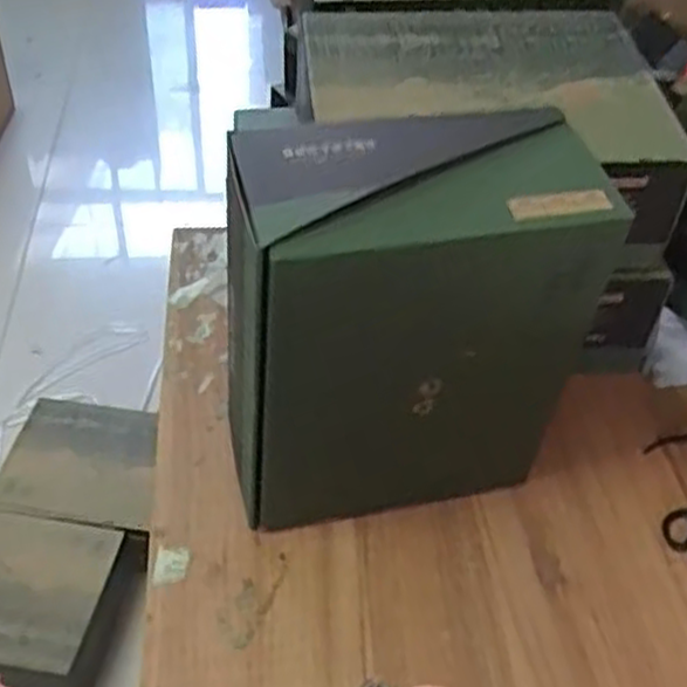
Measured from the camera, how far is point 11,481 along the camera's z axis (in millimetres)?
1625

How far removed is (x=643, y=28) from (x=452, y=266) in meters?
0.818

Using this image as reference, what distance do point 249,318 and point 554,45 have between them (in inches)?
18.97

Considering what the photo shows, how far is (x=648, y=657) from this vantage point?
732 millimetres

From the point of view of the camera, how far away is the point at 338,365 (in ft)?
2.171

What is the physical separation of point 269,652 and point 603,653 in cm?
26.5

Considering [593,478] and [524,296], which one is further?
[593,478]

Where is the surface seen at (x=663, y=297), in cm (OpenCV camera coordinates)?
(30.9, -4.4, 89.0)

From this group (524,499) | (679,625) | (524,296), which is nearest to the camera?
(524,296)

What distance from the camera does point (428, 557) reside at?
0.788m

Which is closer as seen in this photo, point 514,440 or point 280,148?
point 280,148

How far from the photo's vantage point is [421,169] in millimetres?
629

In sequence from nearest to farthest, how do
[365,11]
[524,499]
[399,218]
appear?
[399,218]
[524,499]
[365,11]

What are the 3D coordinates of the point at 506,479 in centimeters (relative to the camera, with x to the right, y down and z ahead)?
(14.5, 12.1, 82.1)

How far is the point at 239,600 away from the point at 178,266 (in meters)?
0.459

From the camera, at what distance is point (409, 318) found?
2.076ft

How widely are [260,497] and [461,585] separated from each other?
0.603 feet

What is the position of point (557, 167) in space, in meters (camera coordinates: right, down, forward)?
(0.158, -0.130, 0.678)

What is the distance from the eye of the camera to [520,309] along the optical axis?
25.77 inches

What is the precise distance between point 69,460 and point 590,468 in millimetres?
1062

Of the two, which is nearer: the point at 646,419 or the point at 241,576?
the point at 241,576

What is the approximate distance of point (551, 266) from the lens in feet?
2.059

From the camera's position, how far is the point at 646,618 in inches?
29.71
